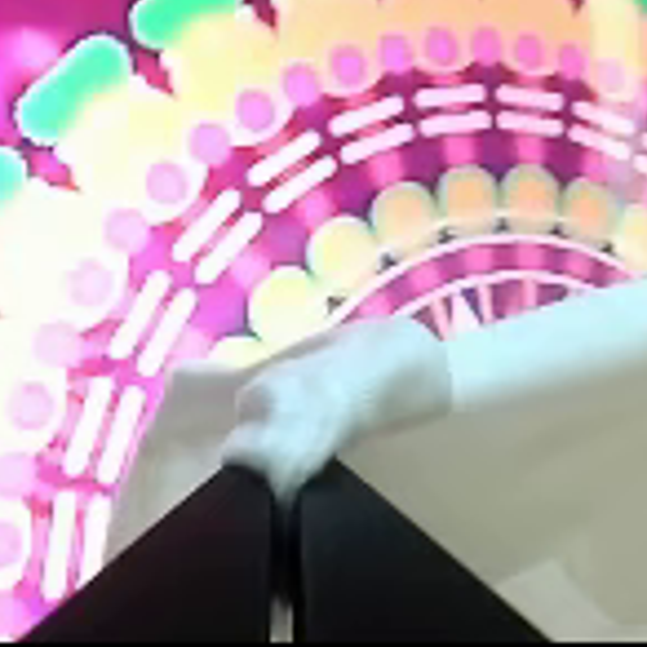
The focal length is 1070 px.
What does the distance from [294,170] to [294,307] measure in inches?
2.34

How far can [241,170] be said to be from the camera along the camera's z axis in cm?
44.7

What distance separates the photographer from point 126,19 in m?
0.42

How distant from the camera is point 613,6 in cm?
53.0

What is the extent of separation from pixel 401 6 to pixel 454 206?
94 millimetres

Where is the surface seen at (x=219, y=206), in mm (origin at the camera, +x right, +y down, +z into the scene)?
(-44, -49, 443)

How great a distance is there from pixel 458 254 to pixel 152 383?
15.6cm

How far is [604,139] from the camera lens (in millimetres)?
529

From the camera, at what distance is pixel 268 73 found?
0.45 metres

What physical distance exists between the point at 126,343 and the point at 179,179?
7.1 centimetres

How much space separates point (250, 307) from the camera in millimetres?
450

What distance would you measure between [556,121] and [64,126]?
0.24m

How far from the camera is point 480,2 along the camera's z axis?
0.50m

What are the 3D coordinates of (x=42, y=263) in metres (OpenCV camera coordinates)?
(-0.109, -0.023, 0.409)

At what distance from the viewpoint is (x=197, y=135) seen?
438 millimetres

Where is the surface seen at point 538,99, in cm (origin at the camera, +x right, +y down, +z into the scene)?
(10.3, -10.7, 51.2)

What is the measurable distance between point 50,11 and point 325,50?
0.12m

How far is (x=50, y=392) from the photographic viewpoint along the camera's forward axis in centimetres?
41.4
